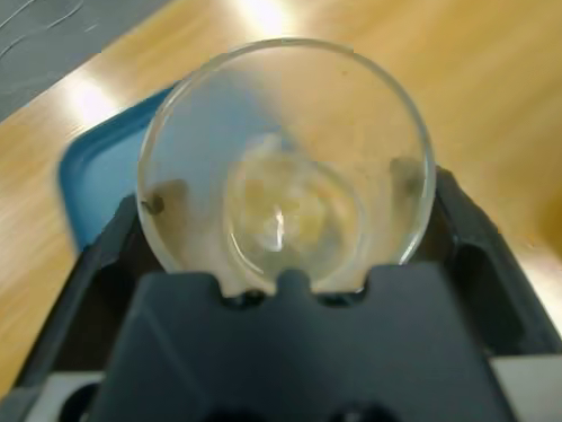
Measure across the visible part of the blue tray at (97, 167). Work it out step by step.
True size ≈ 12.0 cm
Edge pixels: (66, 211), (168, 88)
Size in pixels = √((168 - 66)² + (211 - 88)²) = 160 px
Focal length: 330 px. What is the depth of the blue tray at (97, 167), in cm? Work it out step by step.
Depth = focal length · true size / size in pixels = 330 · 12.0 / 160 = 24.8 cm
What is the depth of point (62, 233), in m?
0.249
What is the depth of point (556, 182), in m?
0.204
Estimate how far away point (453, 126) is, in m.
0.225
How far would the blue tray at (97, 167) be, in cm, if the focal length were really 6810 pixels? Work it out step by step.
Depth = focal length · true size / size in pixels = 6810 · 12.0 / 160 = 510.8 cm
